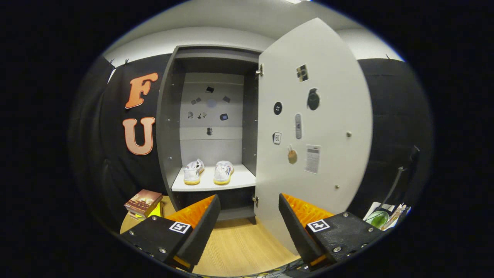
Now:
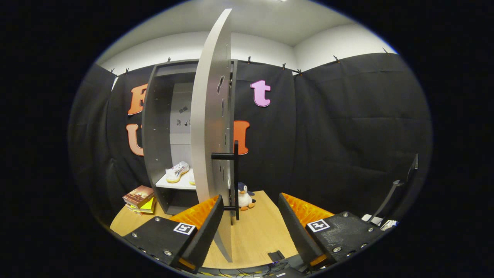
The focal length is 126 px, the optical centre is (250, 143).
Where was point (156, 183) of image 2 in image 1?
[172, 187]
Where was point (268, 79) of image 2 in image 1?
hidden
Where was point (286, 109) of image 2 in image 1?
hidden
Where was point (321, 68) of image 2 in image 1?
hidden
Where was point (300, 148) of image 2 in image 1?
hidden
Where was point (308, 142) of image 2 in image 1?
hidden
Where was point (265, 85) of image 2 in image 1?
hidden
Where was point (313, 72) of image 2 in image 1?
hidden
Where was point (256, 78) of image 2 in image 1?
hidden
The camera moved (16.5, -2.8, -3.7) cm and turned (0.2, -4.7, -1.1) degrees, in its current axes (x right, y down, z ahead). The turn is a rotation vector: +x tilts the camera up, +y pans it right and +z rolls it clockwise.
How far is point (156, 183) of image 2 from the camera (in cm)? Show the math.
Match in image 1: (172, 187)
Lens distortion: too large to triangulate
Estimated depth ≈ 41.4 cm
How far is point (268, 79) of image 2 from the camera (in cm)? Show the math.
Match in image 1: hidden, so can't triangulate
Estimated depth ≈ 99.8 cm
